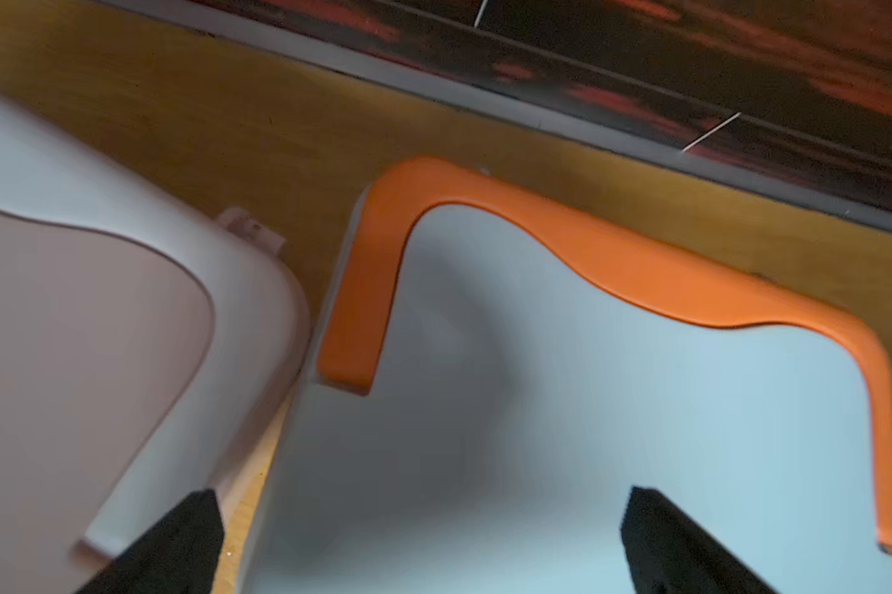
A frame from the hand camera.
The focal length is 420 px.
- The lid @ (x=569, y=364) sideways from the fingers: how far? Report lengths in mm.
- Should be 48 millimetres to the right.
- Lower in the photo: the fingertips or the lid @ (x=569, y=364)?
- The fingertips are lower in the photo.
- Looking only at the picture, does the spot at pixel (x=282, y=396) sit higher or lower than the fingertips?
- The spot at pixel (x=282, y=396) is higher in the picture.
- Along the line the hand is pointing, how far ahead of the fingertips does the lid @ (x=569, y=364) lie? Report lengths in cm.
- 4.2 centimetres or so.
